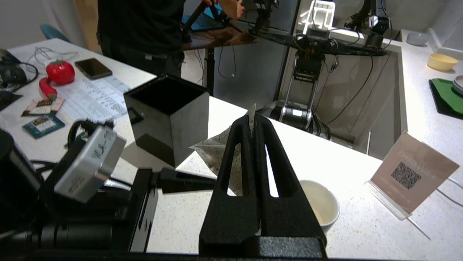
**What's the as-the-crow-flies distance from the black square box to the red strawberry toy, in mm? Number only.**
563

**Please check if the black square box's width goes beyond 100 mm. Reply YES or NO.**
YES

**which of the black square box and the phone does the camera see from farther away**
phone

